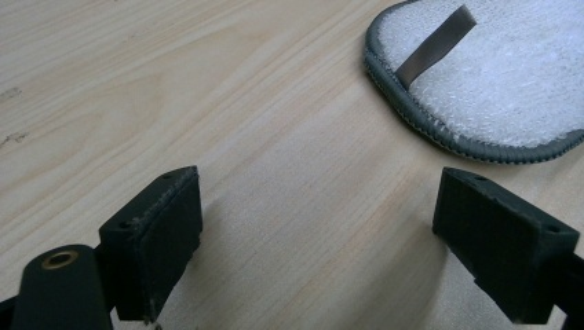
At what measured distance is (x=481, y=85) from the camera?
0.419ft

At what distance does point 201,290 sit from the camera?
9.6cm

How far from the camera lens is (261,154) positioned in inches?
4.64

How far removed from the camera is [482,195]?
7.4 centimetres

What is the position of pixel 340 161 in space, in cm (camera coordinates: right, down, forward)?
(1.9, -0.1, 11.7)

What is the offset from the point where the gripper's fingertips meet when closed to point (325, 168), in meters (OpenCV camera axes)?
(0.003, -0.006, 0.002)

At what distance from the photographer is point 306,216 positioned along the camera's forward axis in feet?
0.351

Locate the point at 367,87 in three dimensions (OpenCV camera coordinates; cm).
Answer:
(3.4, -3.5, 13.4)

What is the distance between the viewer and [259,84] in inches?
5.30

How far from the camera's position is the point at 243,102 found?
130mm

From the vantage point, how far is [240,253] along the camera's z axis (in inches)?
3.97

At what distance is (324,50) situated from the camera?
145 mm

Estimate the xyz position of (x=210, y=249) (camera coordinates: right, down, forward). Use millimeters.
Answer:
(-28, 29, 102)

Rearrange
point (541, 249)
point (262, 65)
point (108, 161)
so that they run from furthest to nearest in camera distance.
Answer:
point (262, 65)
point (108, 161)
point (541, 249)

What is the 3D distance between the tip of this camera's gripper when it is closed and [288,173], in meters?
0.012

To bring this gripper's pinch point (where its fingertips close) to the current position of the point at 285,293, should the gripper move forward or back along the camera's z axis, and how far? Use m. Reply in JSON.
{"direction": "back", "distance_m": 0.018}

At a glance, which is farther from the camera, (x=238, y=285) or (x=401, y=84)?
(x=401, y=84)

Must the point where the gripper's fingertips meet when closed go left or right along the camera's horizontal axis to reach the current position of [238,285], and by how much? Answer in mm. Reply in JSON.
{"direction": "left", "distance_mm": 27}

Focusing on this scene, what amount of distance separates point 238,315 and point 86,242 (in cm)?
5.8

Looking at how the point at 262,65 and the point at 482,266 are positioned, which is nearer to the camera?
the point at 482,266

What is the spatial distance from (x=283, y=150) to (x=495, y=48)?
0.111 m

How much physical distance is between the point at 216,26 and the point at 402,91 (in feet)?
0.321

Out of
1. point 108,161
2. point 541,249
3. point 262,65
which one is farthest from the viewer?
point 262,65

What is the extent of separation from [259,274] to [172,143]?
62 millimetres

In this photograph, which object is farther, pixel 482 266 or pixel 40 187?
pixel 40 187

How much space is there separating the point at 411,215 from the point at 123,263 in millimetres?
90

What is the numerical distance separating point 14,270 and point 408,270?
0.130m
